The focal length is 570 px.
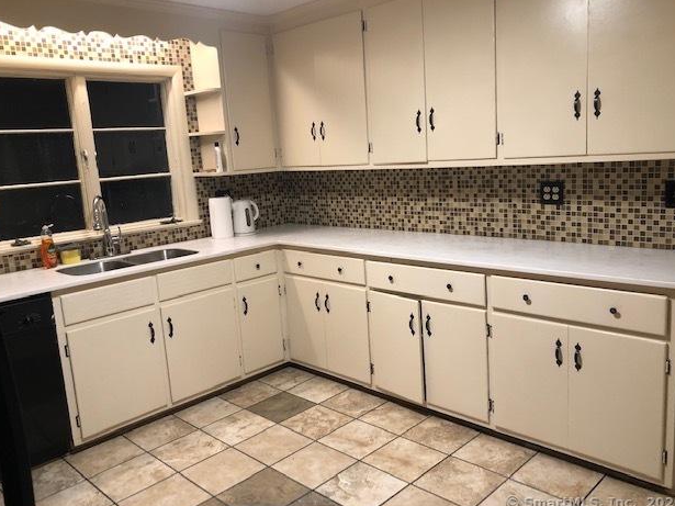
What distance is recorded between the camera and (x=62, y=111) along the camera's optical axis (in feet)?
11.3

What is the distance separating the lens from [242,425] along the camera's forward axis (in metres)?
3.13

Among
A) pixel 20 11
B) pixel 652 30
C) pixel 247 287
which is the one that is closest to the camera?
pixel 652 30

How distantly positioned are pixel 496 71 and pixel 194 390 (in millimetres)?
2417

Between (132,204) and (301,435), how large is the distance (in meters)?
1.92

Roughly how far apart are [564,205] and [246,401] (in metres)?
2.12

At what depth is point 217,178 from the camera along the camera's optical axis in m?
4.15

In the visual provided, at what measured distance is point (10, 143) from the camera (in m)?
3.27

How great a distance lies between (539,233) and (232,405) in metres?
2.01

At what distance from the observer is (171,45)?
3822mm

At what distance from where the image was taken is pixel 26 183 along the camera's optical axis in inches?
131

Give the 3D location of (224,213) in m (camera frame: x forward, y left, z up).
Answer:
(3.97, 0.78, 0.27)

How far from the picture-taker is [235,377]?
141 inches

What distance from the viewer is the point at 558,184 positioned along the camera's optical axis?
9.79 feet

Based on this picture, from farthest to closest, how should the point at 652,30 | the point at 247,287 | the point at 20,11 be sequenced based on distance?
the point at 247,287 > the point at 20,11 > the point at 652,30

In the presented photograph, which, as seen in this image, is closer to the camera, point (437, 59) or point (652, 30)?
point (652, 30)

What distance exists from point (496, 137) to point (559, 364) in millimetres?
1159

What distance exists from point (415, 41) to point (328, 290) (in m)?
1.51

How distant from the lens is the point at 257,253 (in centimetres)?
363

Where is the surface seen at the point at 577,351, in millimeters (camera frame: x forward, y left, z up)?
(2373, -996, -409)

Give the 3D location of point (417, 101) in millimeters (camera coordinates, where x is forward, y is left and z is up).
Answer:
(3211, -449, 849)

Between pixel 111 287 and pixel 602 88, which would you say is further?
pixel 111 287

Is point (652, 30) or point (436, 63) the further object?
point (436, 63)
